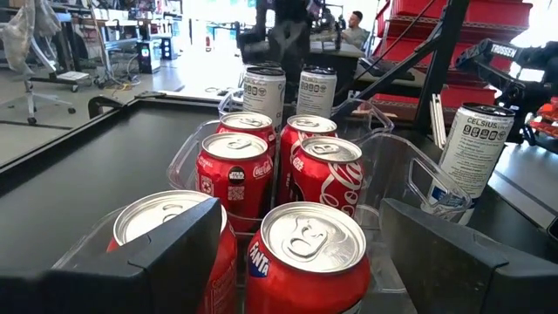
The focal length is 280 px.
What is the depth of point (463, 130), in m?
0.33
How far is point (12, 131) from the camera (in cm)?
232.2
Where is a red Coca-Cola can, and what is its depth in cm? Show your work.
Position in the image: (309, 267)
Opposite edges: (248, 258), (366, 258)
Size in pixels = 366 - 248 = 118 px
True size ≈ 5.7 cm
Distance = focal length × true size / size in pixels = 280 × 5.7 / 118 = 13.5 cm
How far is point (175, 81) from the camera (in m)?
3.33
